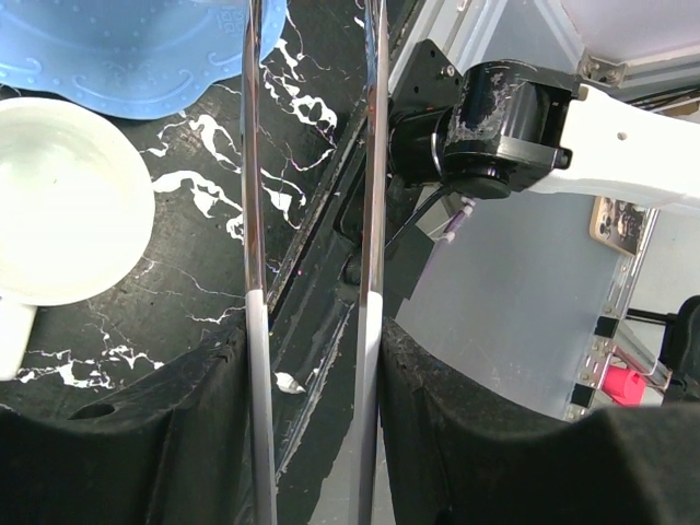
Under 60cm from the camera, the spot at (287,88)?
Yes
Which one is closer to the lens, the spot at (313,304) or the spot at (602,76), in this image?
The spot at (313,304)
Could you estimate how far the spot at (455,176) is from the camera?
34.3cm
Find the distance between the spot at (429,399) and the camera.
8.2cm
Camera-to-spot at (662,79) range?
57.9cm
